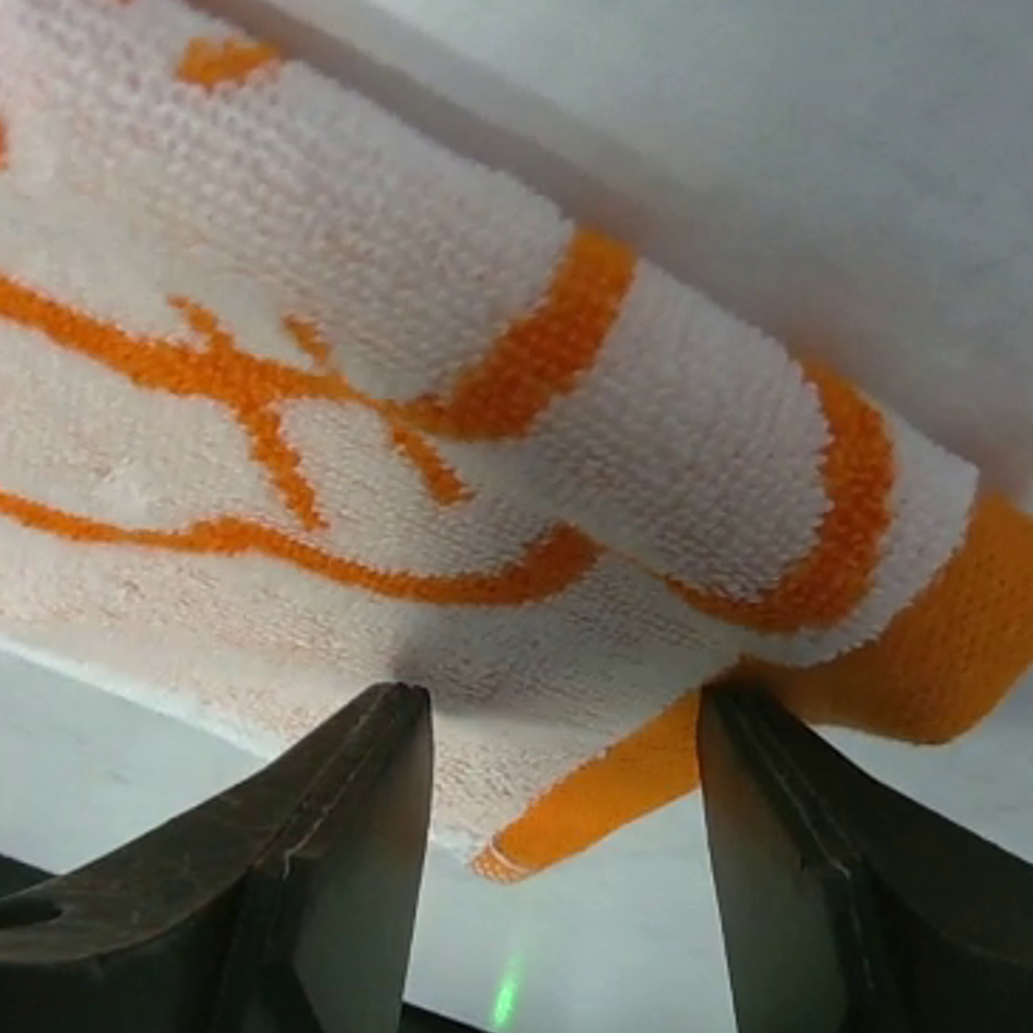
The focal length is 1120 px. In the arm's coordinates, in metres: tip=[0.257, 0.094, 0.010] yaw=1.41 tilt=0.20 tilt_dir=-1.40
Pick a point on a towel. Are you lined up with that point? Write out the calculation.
Towel: pixel (100, 343)
Spot straight below the gripper: (546, 693)
Offset right in the image ≈ -0.047 m
Offset up in the image ≈ 0.052 m
Image right, in the arm's axes = (cos(yaw), sin(yaw)) = (cos(1.41), sin(1.41)) = (0.160, 0.987)
Image up, in the arm's axes = (-sin(yaw), cos(yaw)) = (-0.987, 0.160)
Move = offset right · image right + offset up · image up = -0.047 · (0.160, 0.987) + 0.052 · (-0.987, 0.160) = (-0.059, -0.038) m
Target = tip + move = (0.257, 0.094) + (-0.059, -0.038) = (0.198, 0.056) m
Distance to move = √((-0.059)² + (-0.038)²) = 0.070 m
Lined up (within 0.02 m)? 0.070 ≥ 0.02, so no
